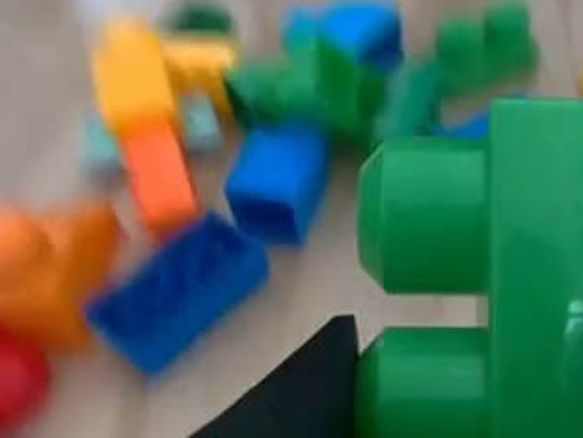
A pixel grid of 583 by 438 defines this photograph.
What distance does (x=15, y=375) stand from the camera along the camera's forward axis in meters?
0.227

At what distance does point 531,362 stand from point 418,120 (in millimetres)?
205

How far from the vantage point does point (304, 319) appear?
0.799 feet

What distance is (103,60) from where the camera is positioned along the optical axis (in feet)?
0.981

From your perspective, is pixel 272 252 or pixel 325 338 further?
pixel 272 252

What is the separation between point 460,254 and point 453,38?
0.243 metres

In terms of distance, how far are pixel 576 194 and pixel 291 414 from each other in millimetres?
50

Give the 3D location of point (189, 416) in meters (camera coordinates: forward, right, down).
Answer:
(0.224, -0.035, 0.071)

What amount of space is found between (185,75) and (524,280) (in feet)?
0.850

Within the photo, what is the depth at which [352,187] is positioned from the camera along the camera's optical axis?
0.946 feet

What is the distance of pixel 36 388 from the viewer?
0.765 feet

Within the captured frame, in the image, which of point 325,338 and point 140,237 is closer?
point 325,338

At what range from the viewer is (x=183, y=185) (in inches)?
10.28

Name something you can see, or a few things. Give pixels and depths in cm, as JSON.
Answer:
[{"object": "green brick", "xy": [535, 321], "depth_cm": 8.0}]

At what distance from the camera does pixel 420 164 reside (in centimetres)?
9.2

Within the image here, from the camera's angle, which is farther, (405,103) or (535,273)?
(405,103)

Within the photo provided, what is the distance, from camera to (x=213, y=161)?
31.4cm

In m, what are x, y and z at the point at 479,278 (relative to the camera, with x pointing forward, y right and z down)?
(0.089, 0.029, 0.009)
